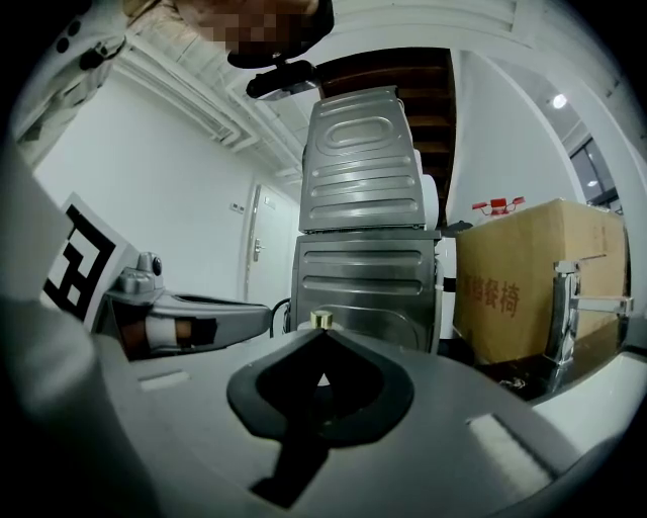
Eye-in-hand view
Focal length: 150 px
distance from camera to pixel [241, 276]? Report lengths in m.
It's 1.885 m away.
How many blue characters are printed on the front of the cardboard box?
The characters are red, not blue.
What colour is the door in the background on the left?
The door is white.
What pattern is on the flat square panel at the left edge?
Blocky black and white shapes
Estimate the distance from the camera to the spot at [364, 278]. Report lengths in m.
Somewhere near 0.491 m.
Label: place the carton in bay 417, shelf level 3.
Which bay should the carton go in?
Bay 417
